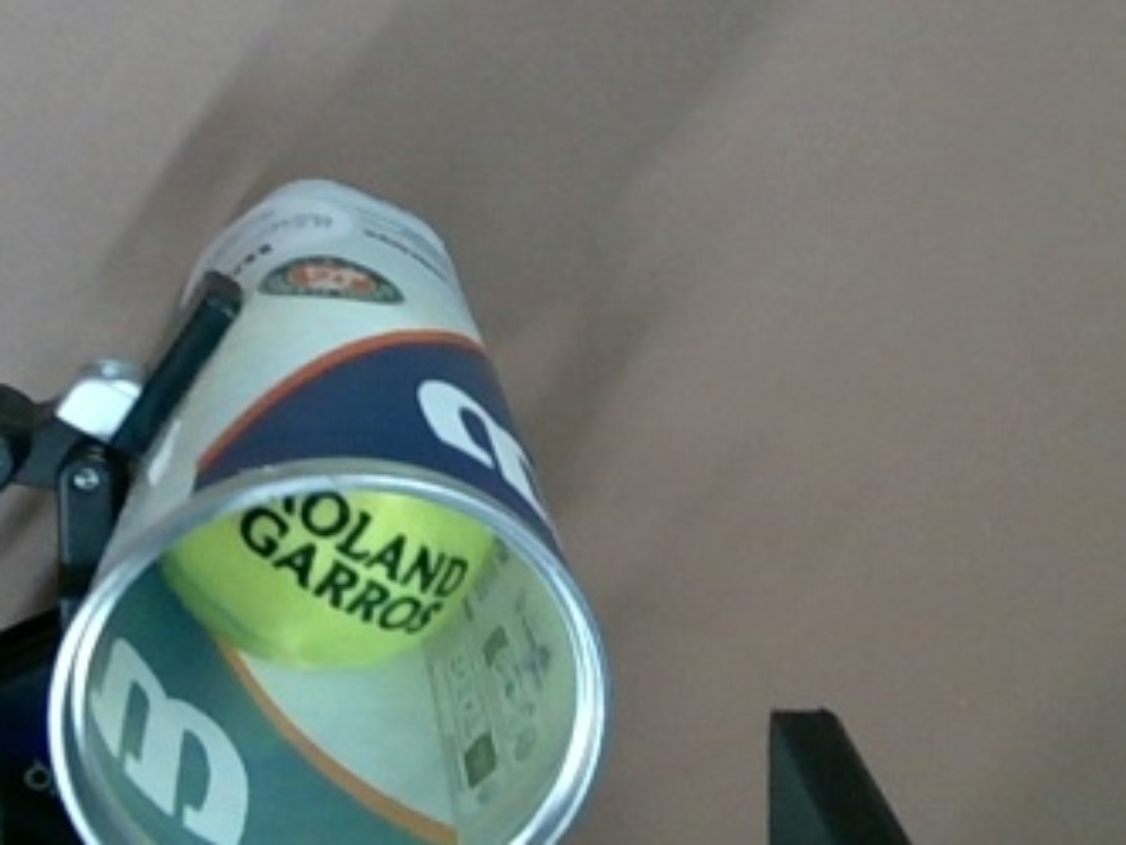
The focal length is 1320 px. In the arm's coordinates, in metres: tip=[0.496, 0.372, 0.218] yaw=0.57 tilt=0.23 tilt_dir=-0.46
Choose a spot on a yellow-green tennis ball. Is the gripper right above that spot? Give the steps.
Yellow-green tennis ball: pixel (317, 578)
Where the gripper would land: (359, 491)
Gap right in the image ≈ -0.008 m
Gap up in the image ≈ -0.020 m
Image right, in the arm's axes = (cos(yaw), sin(yaw)) = (cos(0.57), sin(0.57)) = (0.842, 0.540)
Image up, in the arm's axes = (-sin(yaw), cos(yaw)) = (-0.540, 0.842)
Move = gap right · image right + gap up · image up = -0.008 · (0.842, 0.540) + (-0.020) · (-0.540, 0.842) = (0.004, -0.021) m
Target = tip + move = (0.496, 0.372) + (0.004, -0.021) = (0.500, 0.351) m
Length of the move = √(0.004² + (-0.021)²) = 0.021 m
Lined up (within 0.02 m)? 0.021 ≥ 0.02, so no
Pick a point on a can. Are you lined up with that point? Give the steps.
Can: pixel (323, 744)
Where the gripper would land: (359, 491)
Gap right in the image ≈ -0.008 m
Gap up in the image ≈ -0.046 m
Image right, in the arm's axes = (cos(yaw), sin(yaw)) = (cos(0.57), sin(0.57)) = (0.842, 0.540)
Image up, in the arm's axes = (-sin(yaw), cos(yaw)) = (-0.540, 0.842)
Move = gap right · image right + gap up · image up = -0.008 · (0.842, 0.540) + (-0.046) · (-0.540, 0.842) = (0.018, -0.043) m
Target = tip + move = (0.496, 0.372) + (0.018, -0.043) = (0.514, 0.329) m
Length of the move = √(0.018² + (-0.043)²) = 0.047 m
Lined up (within 0.02 m)? 0.047 ≥ 0.02, so no
